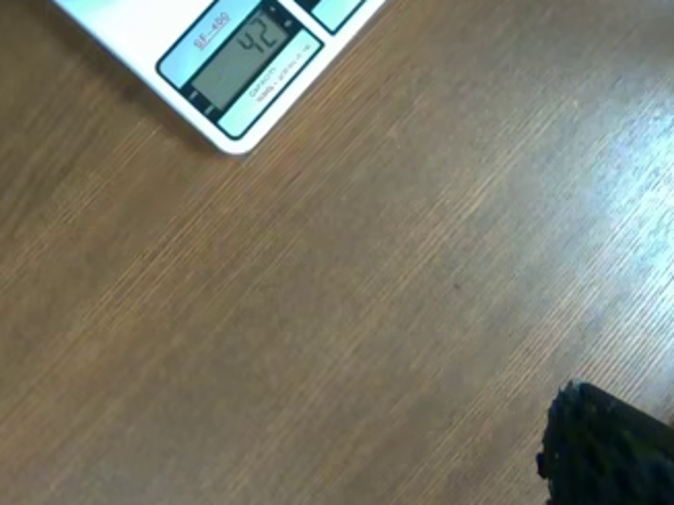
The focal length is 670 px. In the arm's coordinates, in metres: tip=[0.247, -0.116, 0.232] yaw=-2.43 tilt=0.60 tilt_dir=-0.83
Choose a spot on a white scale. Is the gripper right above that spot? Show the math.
White scale: pixel (229, 27)
Spot straight below the gripper: (250, 313)
Gap right in the picture ≈ -0.012 m
Gap up in the picture ≈ 0.140 m
Picture right, in the arm's axes = (cos(yaw), sin(yaw)) = (cos(-2.43), sin(-2.43)) = (-0.757, -0.653)
Picture up, in the arm's axes = (-sin(yaw), cos(yaw)) = (0.653, -0.757)
Move = gap right × picture right + gap up × picture up = -0.012 × (-0.757, -0.653) + 0.140 × (0.653, -0.757) = (0.101, -0.098) m
New position = tip + move = (0.247, -0.116) + (0.101, -0.098) = (0.348, -0.214) m
Length of the move = √(0.101² + (-0.098)²) = 0.141 m
Lined up (within 0.02 m)? 0.141 ≥ 0.02, so no
